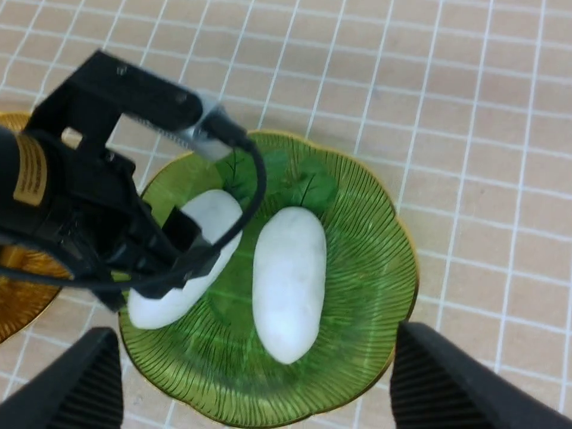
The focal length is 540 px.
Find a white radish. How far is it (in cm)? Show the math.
Location: (289, 251)
Opposite edges: (286, 364), (291, 207)
Size in the image = √((291 − 286)² + (364 − 207)²) = 157 px
Actual size ≈ 12.8 cm
Depth = focal length × actual size ÷ size in the image = 540 × 12.8 ÷ 157 = 44.0 cm
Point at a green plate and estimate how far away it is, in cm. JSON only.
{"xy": [202, 358], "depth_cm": 45.9}
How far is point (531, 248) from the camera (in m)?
0.459
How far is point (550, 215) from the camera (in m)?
0.466
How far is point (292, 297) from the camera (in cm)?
42.0
